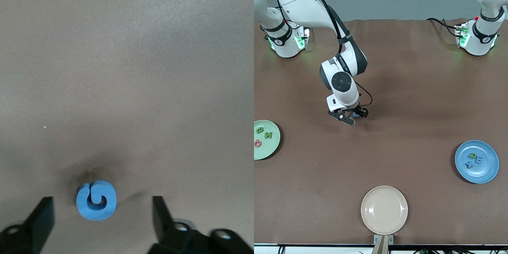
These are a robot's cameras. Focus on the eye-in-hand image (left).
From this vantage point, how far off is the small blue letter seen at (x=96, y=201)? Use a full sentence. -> The small blue letter seen at (x=96, y=201) sits 16.2cm from the camera.
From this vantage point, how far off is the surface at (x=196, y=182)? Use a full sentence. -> The surface at (x=196, y=182) sits 17.5cm from the camera.
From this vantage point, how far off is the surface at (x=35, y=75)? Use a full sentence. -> The surface at (x=35, y=75) sits 14.4cm from the camera.
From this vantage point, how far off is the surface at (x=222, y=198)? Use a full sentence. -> The surface at (x=222, y=198) sits 18.1cm from the camera.
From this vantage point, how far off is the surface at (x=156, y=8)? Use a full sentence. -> The surface at (x=156, y=8) sits 14.4cm from the camera.
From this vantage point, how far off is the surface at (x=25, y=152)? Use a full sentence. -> The surface at (x=25, y=152) sits 15.5cm from the camera.
